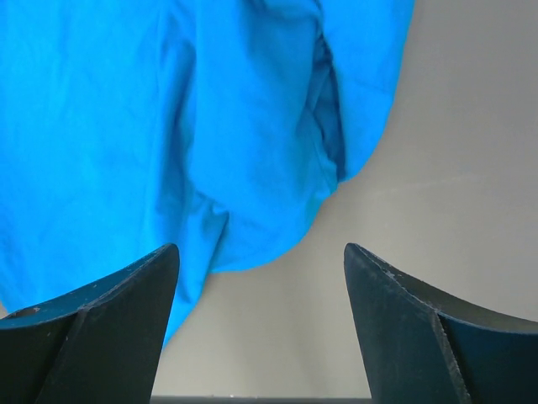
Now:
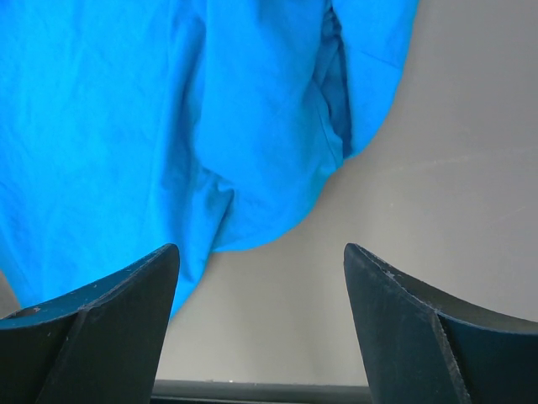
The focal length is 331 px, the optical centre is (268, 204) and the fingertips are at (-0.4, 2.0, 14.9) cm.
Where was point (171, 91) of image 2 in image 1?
[162, 116]
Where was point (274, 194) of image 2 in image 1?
[269, 217]
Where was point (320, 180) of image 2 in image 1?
[315, 204]
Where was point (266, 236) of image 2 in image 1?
[263, 257]
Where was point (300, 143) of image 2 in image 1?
[294, 168]
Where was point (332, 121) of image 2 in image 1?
[325, 146]
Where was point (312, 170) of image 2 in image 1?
[307, 193]
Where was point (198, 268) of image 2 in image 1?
[196, 289]
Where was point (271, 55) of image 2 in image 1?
[262, 84]
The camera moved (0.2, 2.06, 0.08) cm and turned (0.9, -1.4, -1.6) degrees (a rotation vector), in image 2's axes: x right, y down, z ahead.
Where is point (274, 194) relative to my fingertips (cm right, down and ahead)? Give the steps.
Match in image 1: (269, 217)
Lens distortion: small
Without the rotation = (269, 217) rotated by (-0.9, 1.4, 1.6) degrees = (277, 222)
Shift in y = 222 - 194 = 28 px
Pixels from centre = 222 - 204 = 18 px
Depth = (focal length * move down - pixels from centre * move ahead) / shift = (331 * 2.06 - 18 * 0.08) / 28 = (681.86 - 1.44) / 28 = 680.42 / 28 = 24.3 cm
Right of the camera = (x - centre x) * depth / focal length = (274 - 268) * 24.3 / 331 = 0.4 cm
Down from the camera = (y - centre y) * depth / focal length = (194 - 204) * 24.3 / 331 = -0.7 cm
Offset = (right, down, depth) - fingertips = (0.4, -0.7, 24.3) - (-0.4, 2.0, 14.9) = (0.8, -2.7, 9.4) cm
Between the fingers? no
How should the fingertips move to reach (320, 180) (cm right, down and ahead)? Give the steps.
Match in image 1: (315, 204)
Lens distortion: small
Without the rotation = (315, 204) rotated by (-0.9, 1.4, 1.6) degrees = (323, 211)
Shift in y = 211 - 180 = 31 px
Pixels from centre = 211 - 204 = 7 px
Depth = (focal length * move down - pixels from centre * move ahead) / shift = (331 * 2.06 - 7 * 0.08) / 31 = (681.86 - 0.56) / 31 = 681.3 / 31 = 22.0 cm
Right of the camera = (x - centre x) * depth / focal length = (320 - 268) * 22.0 / 331 = 3.5 cm
Down from the camera = (y - centre y) * depth / focal length = (180 - 204) * 22.0 / 331 = -1.6 cm
Offset = (right, down, depth) - fingertips = (3.5, -1.6, 22.0) - (-0.4, 2.0, 14.9) = (3.9, -3.6, 7.1) cm
Between the fingers? no
